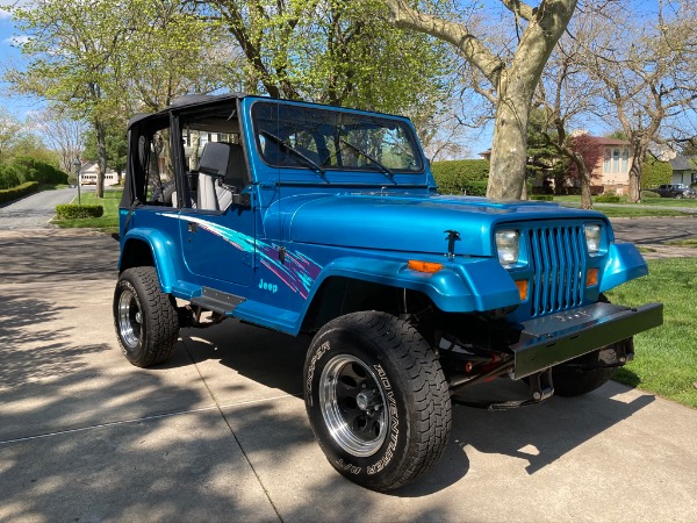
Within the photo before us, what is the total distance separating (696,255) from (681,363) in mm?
9004

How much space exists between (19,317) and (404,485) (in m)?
5.43

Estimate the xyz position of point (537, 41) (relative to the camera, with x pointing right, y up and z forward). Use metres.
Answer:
(2.66, 3.10, 8.51)

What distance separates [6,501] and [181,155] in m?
2.56

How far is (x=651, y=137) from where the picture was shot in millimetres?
31906

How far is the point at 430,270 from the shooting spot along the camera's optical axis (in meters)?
2.72

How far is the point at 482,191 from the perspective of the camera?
40219 millimetres

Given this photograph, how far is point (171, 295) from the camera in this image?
464 centimetres

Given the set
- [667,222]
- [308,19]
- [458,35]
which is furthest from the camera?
[667,222]

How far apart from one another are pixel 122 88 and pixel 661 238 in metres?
16.4

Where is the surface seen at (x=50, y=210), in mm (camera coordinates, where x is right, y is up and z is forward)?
(-15098, 2561, 30594)

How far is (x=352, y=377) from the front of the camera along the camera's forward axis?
3.06 meters

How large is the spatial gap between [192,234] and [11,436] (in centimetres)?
167

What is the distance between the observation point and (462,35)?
956 centimetres

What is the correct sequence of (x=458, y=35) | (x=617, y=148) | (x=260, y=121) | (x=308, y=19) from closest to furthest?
1. (x=260, y=121)
2. (x=458, y=35)
3. (x=308, y=19)
4. (x=617, y=148)

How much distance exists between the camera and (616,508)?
277 centimetres

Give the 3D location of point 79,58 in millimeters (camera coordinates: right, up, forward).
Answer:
(-7683, 5791, 17250)

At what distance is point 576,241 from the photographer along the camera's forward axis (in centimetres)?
333

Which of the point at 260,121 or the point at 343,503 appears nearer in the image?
the point at 343,503

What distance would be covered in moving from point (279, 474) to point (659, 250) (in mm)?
13017

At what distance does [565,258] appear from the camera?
324 cm

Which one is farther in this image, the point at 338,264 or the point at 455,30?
the point at 455,30

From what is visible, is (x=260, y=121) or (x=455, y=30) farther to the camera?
(x=455, y=30)
